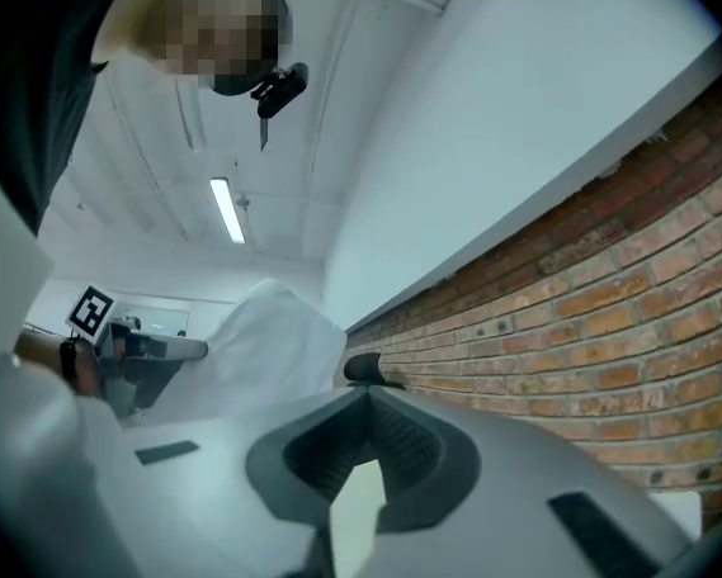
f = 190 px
does the sheet located at <259, 339> sit further than 0.2 m away from the lens
Return JSON.

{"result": true}

From where this photo was taken, how far away is the point at <262, 211> (m)? Return JSON.

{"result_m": 2.67}

Depth to the point at <344, 181>, please. In m, please. Return JSON.

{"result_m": 2.25}

Estimate the distance between the camera and the point at <256, 297>. In m, please. Return JSON.

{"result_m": 0.30}

